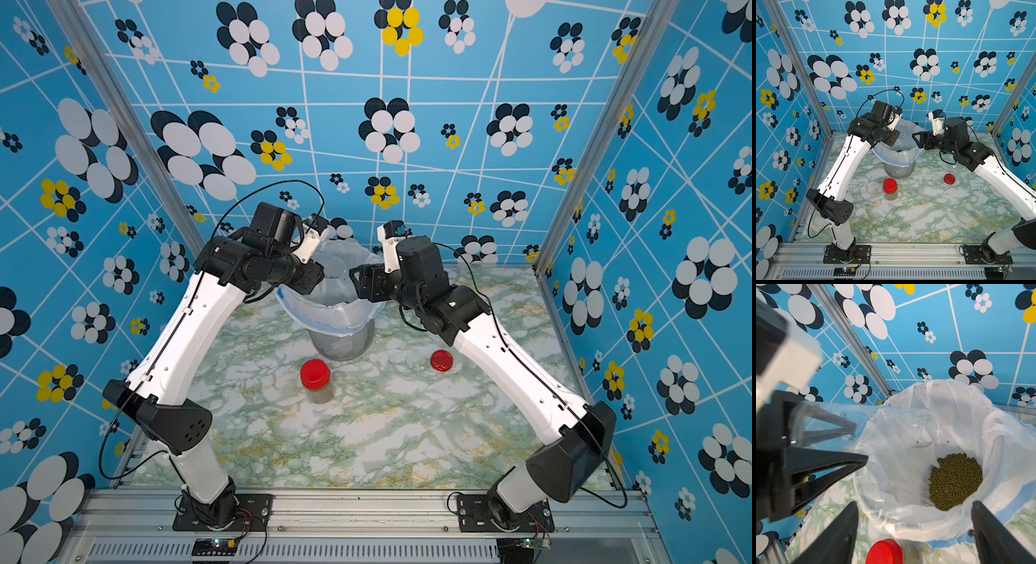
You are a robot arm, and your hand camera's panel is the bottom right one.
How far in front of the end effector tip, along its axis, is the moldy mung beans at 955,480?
250 millimeters
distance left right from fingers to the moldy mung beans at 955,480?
right by 118 millimeters
